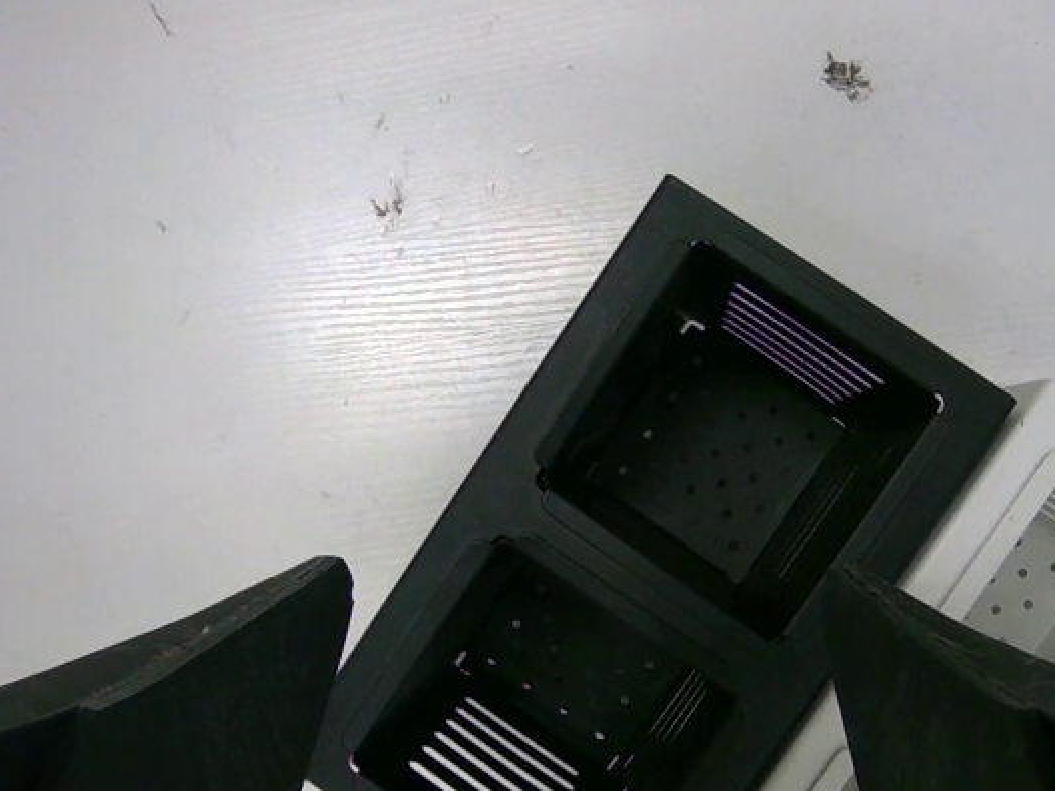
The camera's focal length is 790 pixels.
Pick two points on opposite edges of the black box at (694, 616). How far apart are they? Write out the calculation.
True size ≈ 10.5 cm
Opposite edges: (474, 469), (815, 697)
Size in the image = √((815 − 474)² + (697 − 469)²) = 410 px
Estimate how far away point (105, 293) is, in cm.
34.3
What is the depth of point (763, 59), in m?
0.32
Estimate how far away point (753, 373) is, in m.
0.30
